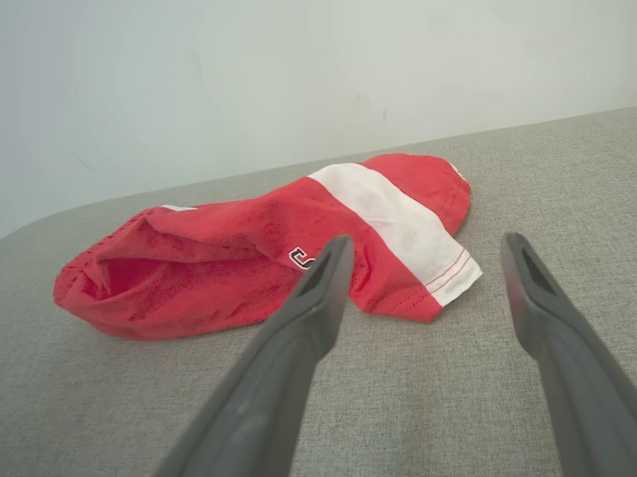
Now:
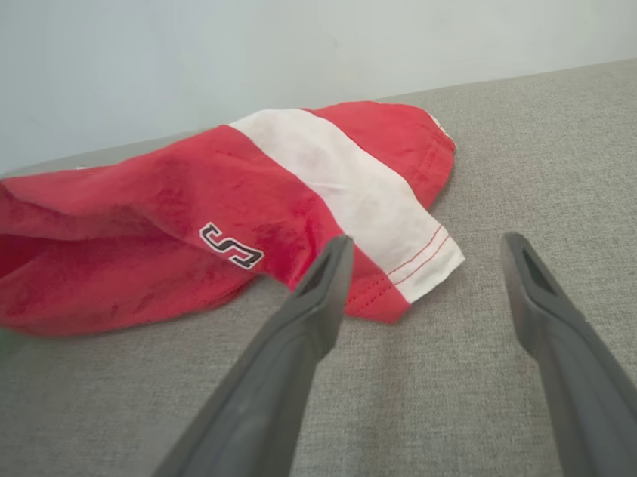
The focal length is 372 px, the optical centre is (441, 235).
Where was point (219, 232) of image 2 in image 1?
[304, 254]
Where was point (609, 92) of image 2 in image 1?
[597, 140]
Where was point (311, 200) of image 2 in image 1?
[367, 231]
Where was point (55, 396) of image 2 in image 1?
[165, 383]
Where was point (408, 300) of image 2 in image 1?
[441, 304]
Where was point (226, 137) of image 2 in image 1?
[309, 186]
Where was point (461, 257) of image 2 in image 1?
[479, 272]
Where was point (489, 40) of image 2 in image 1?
[495, 93]
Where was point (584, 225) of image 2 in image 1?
[574, 248]
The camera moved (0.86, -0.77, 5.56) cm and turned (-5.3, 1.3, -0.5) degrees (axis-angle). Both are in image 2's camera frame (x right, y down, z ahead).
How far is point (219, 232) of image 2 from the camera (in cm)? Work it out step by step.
Match in image 1: (304, 254)
Lens distortion: small
Without the rotation = (304, 254) rotated by (5.3, -1.3, 0.5) degrees = (294, 218)
Shift in x = 294 - 219 = 75 px
Pixels from centre = 294 - 441 = -147 px
Depth = (focal length × move right - pixels from centre × move ahead) / shift = (372 × 0.86 - (-147) × 5.56) / 75 = (319.92 - (-817.32)) / 75 = 1137.24 / 75 = 15.2 cm
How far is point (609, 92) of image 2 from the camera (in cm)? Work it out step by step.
Match in image 1: (597, 140)
Lens distortion: small
Without the rotation = (597, 140) rotated by (5.3, -1.3, 0.5) degrees = (592, 105)
Shift in x = 592 - 609 = -17 px
Pixels from centre = 592 - 441 = 151 px
Depth = (focal length × move right - pixels from centre × move ahead) / shift = (372 × 0.86 - 151 × 5.56) / (-17) = (319.92 - 839.56) / (-17) = -519.64 / (-17) = 30.6 cm
